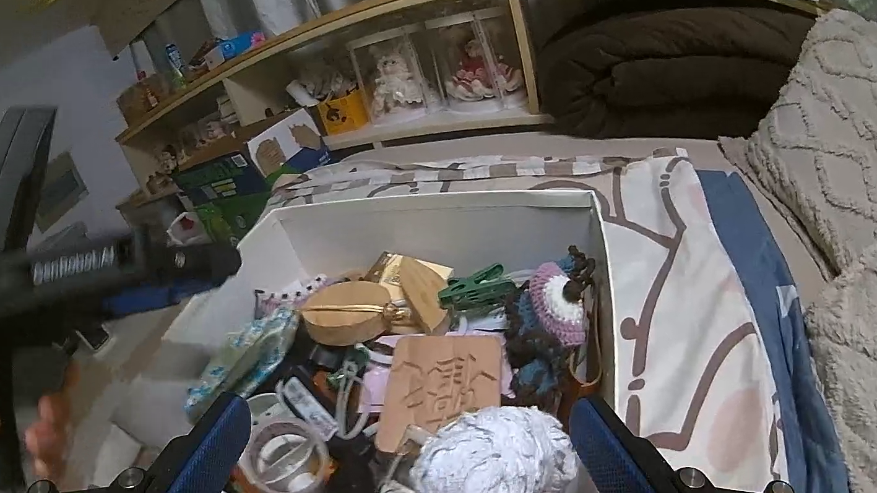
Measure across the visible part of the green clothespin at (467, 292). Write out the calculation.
Physical size ≈ 5.2 cm
Endpoints: (439, 302), (510, 279)
Size in pixels = √((510 - 439)² + (302 - 279)²) = 75 px
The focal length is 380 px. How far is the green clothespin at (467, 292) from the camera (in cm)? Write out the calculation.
Depth = focal length × physical size / size in pixels = 380 × 5.2 / 75 = 26.3 cm
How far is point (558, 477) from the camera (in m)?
0.141
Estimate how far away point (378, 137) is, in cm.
78.1
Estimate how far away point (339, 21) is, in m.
0.602
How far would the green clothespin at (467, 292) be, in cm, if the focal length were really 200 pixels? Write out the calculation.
Depth = focal length × physical size / size in pixels = 200 × 5.2 / 75 = 13.9 cm
